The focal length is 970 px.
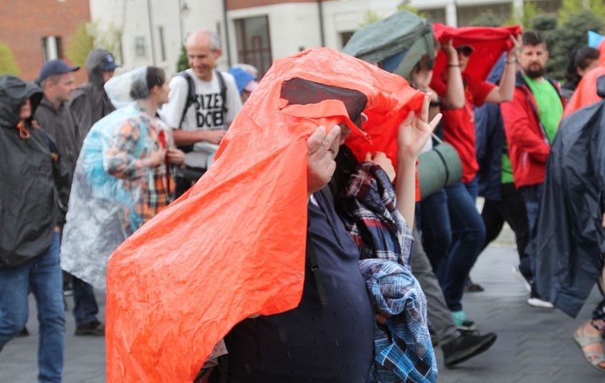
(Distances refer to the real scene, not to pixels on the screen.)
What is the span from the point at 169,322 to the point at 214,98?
523 cm

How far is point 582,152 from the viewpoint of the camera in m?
5.51

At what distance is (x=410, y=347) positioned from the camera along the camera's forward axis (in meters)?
2.74

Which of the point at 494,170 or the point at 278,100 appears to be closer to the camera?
the point at 278,100

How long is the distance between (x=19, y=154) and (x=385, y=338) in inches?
133

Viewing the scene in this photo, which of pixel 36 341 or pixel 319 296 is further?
pixel 36 341

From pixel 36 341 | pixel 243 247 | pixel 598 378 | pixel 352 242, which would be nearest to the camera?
pixel 243 247

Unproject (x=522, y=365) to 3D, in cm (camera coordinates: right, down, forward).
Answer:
(134, 106, 589)

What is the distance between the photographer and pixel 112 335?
8.30 feet

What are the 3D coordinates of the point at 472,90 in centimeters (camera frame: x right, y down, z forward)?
(123, -73, 702)

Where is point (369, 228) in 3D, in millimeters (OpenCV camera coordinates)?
(200, 110, 2871)

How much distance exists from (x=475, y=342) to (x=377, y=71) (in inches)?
127

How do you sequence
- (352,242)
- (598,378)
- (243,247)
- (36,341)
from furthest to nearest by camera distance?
1. (36,341)
2. (598,378)
3. (352,242)
4. (243,247)

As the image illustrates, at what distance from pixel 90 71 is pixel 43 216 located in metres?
3.11

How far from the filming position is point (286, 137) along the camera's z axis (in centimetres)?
245

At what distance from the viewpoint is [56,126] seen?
27.7 ft

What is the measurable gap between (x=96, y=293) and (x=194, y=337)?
289 inches

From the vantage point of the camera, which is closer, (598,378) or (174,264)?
(174,264)

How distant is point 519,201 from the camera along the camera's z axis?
314 inches

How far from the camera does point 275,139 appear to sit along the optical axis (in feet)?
8.09

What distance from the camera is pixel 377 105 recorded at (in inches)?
105

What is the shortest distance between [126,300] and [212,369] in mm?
364

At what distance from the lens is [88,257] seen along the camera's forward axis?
257 inches
